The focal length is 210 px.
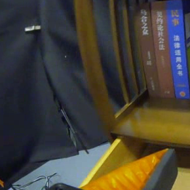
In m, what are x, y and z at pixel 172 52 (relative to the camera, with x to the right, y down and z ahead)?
(0.179, -0.115, 0.465)

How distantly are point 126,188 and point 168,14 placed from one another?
1.441 ft

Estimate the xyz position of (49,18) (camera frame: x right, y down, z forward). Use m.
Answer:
(-0.344, -0.495, 1.284)

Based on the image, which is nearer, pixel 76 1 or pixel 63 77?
pixel 76 1

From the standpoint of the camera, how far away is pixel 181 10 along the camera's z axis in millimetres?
407

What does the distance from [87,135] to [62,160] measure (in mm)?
329

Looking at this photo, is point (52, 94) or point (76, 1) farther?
point (52, 94)

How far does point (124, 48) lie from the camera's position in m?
0.498

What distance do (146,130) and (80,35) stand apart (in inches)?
9.31

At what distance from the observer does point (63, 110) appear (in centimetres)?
151.6

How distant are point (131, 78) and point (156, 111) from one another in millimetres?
113

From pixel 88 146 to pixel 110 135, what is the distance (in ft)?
4.077

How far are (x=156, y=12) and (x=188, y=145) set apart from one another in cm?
33.5

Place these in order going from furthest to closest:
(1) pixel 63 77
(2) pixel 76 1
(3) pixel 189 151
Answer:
1. (1) pixel 63 77
2. (3) pixel 189 151
3. (2) pixel 76 1

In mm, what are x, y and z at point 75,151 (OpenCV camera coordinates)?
(-195, 469, 1599)

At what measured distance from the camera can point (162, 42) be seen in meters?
0.468

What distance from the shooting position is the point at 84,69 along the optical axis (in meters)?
0.402

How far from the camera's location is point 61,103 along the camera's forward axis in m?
1.497

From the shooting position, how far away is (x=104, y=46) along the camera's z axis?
3.836ft

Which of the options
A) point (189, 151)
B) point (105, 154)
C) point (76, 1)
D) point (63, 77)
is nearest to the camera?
point (76, 1)

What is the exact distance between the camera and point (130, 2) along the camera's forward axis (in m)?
0.484

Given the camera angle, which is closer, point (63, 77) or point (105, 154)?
point (105, 154)

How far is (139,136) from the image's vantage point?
403mm
